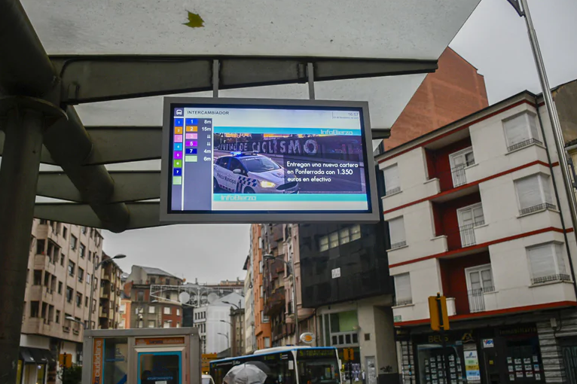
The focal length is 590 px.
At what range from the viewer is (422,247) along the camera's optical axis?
3446cm

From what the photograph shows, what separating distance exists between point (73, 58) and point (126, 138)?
250cm

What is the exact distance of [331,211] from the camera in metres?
7.25

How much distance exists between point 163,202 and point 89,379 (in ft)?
22.7

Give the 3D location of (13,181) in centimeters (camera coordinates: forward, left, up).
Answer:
(765, 362, 13)

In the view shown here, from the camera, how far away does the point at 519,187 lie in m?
29.8

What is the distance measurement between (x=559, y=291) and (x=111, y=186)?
22076 millimetres

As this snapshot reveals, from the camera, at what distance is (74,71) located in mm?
8394

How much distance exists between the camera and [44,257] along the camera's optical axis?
49.5m

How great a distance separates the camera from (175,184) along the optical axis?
704 centimetres

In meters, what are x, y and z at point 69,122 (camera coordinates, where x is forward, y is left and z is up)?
(9.29, 3.49, 1.11)

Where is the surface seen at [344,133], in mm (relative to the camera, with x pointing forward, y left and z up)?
(7750, -737, 768)

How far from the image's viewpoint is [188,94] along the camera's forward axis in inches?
401

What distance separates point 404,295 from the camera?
35.4 meters

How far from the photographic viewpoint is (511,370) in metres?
29.0

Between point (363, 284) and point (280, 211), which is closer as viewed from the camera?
point (280, 211)

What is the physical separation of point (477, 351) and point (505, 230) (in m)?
6.43

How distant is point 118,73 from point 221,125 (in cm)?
203

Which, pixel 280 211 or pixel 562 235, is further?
pixel 562 235

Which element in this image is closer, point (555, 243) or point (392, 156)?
point (555, 243)

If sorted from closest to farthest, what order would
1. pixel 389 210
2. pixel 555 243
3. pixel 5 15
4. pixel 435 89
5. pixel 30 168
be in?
1. pixel 5 15
2. pixel 30 168
3. pixel 555 243
4. pixel 389 210
5. pixel 435 89

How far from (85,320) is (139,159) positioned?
60.9 m

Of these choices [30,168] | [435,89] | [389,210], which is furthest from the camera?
[435,89]
